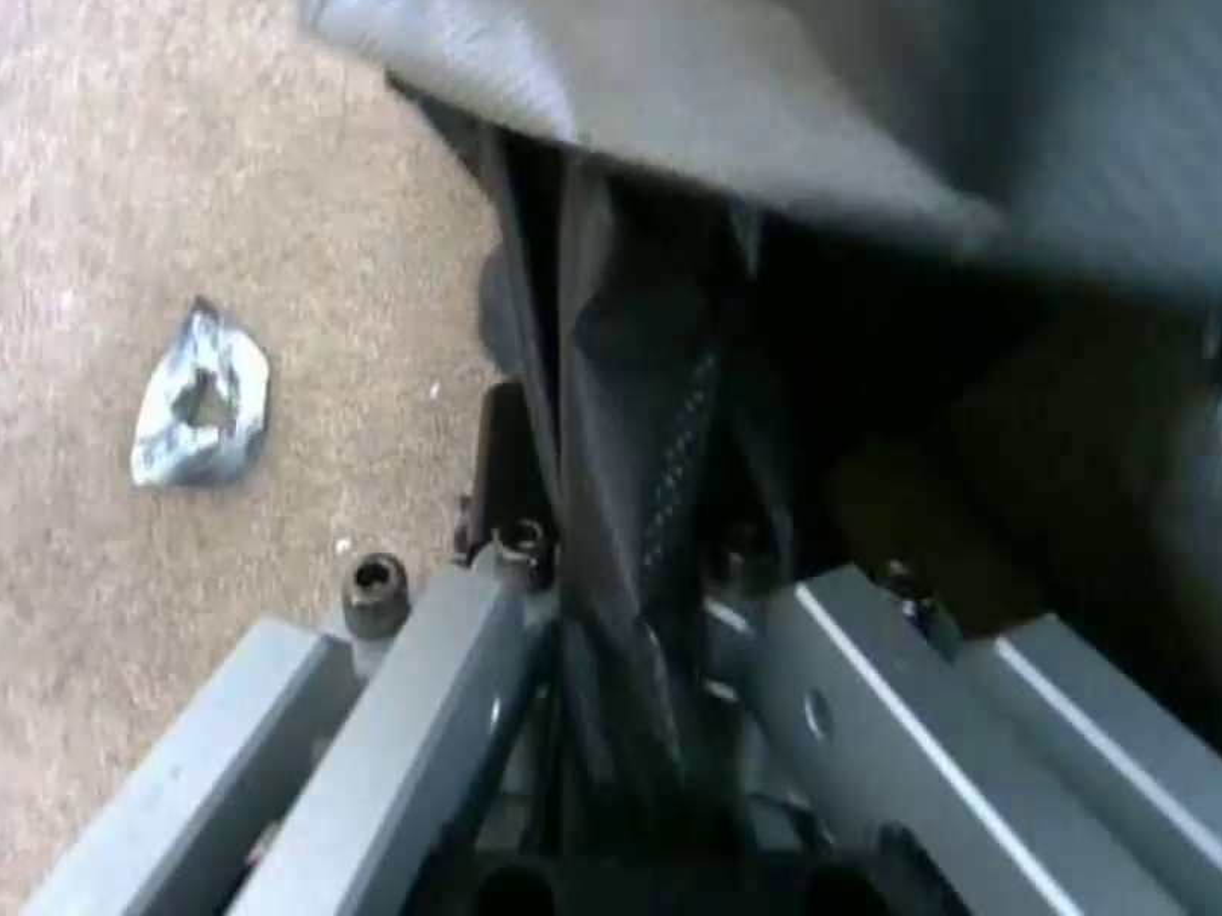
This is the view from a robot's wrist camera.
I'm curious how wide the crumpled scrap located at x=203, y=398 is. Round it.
5 cm
